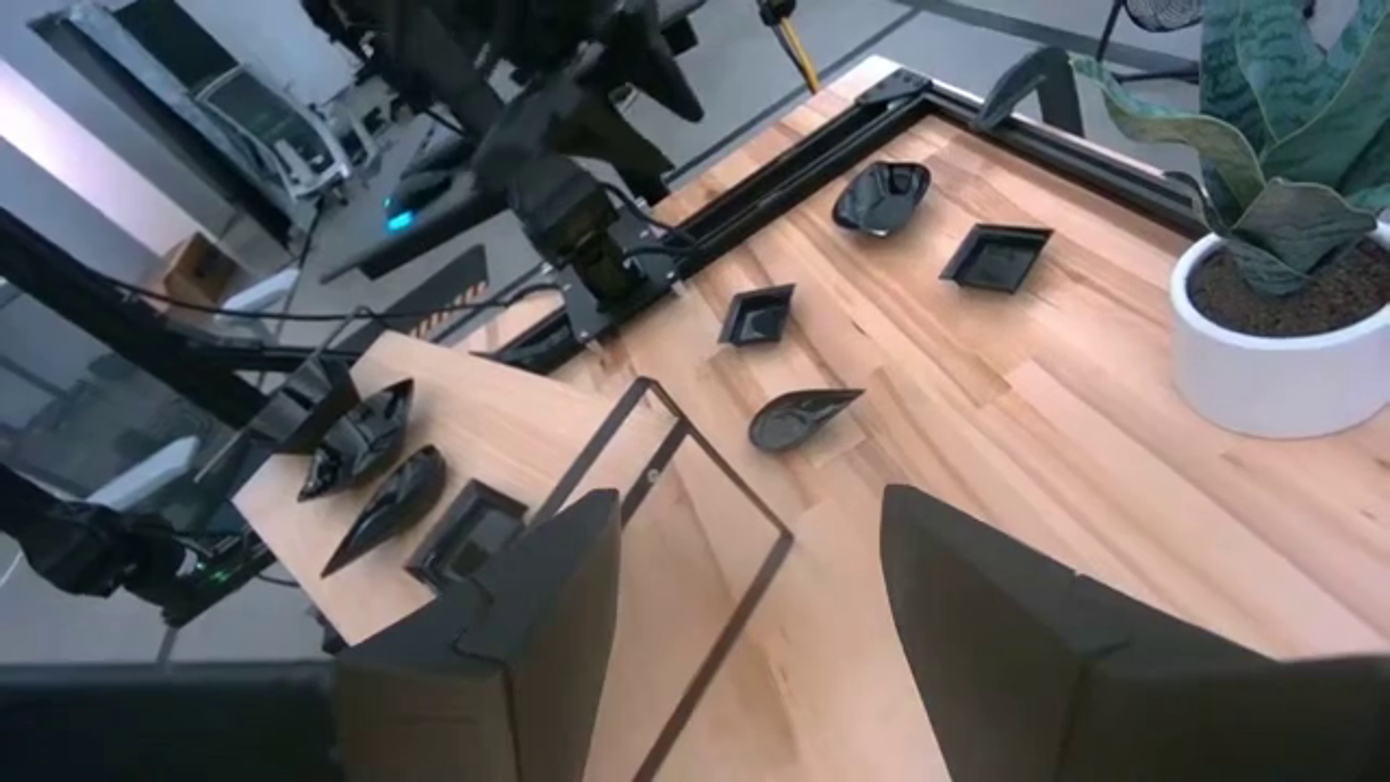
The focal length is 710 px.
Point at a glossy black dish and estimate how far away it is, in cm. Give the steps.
Position in the image: (407, 496)
Edge pixels: (326, 577), (444, 459)
Size in the image = √((444 - 326)² + (577 - 459)²) = 167 px
Actual size ≈ 9.6 cm
Distance = focal length × actual size / size in the image = 710 × 9.6 / 167 = 40.8 cm
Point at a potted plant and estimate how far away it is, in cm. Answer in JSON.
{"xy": [1282, 283], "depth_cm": 32.8}
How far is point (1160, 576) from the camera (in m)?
0.351
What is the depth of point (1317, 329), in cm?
32.1
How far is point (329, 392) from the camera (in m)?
0.543
